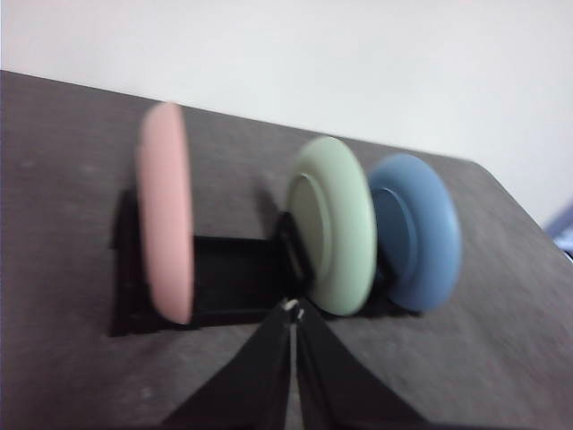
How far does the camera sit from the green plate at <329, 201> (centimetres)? Close to 38.4cm.
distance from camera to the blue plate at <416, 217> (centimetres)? Close to 43.0cm.
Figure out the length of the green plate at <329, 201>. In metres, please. I'd say 0.187m.
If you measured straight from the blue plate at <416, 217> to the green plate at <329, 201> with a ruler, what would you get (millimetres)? Straight line: 108mm.
